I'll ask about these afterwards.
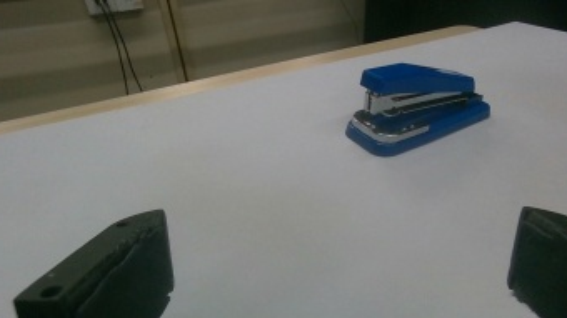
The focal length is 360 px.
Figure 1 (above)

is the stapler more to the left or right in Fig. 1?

right

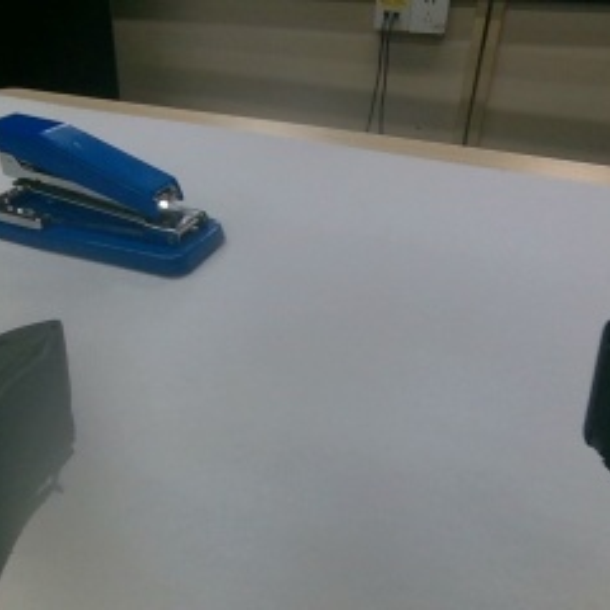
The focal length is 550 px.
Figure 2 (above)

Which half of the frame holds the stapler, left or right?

left

